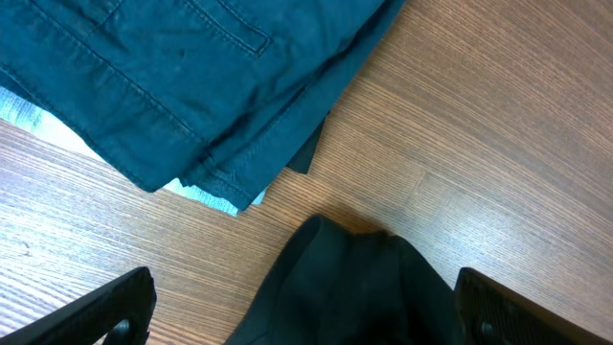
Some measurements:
In the pointing direction, the distance still to close between the jaws and the pale blue garment seen at (33, 119) is 5.0 inches.
To line the gripper up with the pale blue garment seen at (33, 119), it should move 7.1 inches left and 0.6 inches up.
Compared with the fingertips, the dark cloth seen at (194, 85) sits off to the side by 2.3 inches left.
